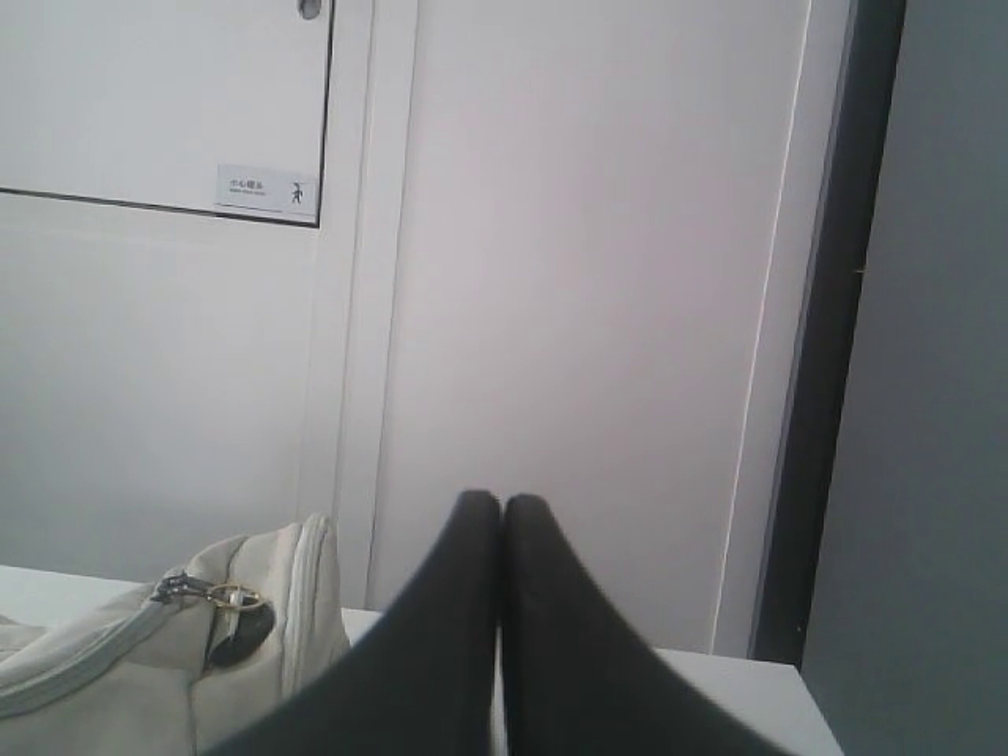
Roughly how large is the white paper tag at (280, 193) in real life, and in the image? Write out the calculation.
Real size ≈ 14.7 cm
Opposite edges: (217, 187), (317, 198)
Apparent size = √((317 - 217)² + (198 - 187)²) = 101 px
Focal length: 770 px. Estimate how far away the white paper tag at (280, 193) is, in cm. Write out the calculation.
Distance from the camera = focal length × real size / apparent size = 770 × 14.7 / 101 = 112.1 cm
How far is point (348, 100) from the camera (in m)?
1.089
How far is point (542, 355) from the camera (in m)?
1.106
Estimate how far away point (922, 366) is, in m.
0.819
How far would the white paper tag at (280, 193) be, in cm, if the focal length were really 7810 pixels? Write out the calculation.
Distance from the camera = focal length × real size / apparent size = 7810 × 14.7 / 101 = 1136.7 cm
